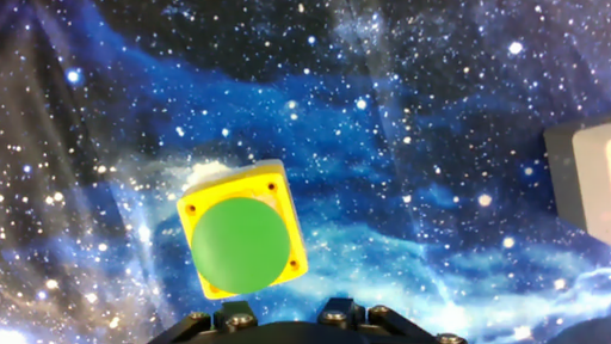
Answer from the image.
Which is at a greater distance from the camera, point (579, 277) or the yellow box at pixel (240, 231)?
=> point (579, 277)
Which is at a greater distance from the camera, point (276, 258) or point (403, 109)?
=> point (403, 109)
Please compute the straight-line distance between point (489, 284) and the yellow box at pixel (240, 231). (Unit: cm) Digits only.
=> 21.7
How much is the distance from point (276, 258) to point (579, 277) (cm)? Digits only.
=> 25.4
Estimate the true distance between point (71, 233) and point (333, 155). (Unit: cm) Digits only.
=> 20.8
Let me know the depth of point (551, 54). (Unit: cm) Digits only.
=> 39.8
